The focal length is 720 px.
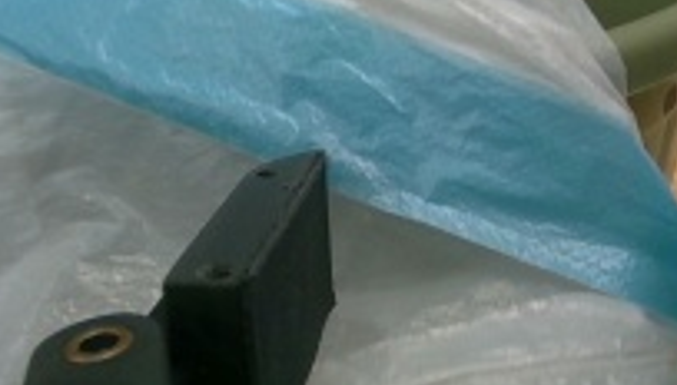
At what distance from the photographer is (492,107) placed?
9.4 cm

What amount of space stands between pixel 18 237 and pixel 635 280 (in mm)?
96

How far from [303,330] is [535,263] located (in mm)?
35

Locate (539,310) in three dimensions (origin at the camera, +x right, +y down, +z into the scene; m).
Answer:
(0.029, 0.017, 0.102)

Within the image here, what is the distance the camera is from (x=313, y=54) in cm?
10.0

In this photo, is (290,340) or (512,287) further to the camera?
(512,287)

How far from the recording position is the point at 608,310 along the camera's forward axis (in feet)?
0.323

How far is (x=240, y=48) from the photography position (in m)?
0.103

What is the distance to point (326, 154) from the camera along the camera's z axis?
99 mm

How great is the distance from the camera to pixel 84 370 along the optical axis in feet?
0.214

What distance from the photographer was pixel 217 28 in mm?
105

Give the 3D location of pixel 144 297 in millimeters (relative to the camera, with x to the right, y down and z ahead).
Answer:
(-28, 16, 115)

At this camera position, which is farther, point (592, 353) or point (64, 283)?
point (64, 283)

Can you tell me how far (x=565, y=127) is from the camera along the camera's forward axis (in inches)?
3.65

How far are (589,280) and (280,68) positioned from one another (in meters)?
0.053

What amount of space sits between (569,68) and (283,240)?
0.045 meters

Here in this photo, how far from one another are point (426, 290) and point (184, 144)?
44 mm

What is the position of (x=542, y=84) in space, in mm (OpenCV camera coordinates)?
(27, -14, 93)

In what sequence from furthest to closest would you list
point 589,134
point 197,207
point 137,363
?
point 197,207 > point 589,134 > point 137,363

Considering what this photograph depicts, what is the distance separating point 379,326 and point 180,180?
0.039 meters

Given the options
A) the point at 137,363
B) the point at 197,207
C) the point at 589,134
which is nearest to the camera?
the point at 137,363

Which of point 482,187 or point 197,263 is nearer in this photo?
point 197,263

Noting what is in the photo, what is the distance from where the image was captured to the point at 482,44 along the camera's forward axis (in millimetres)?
95
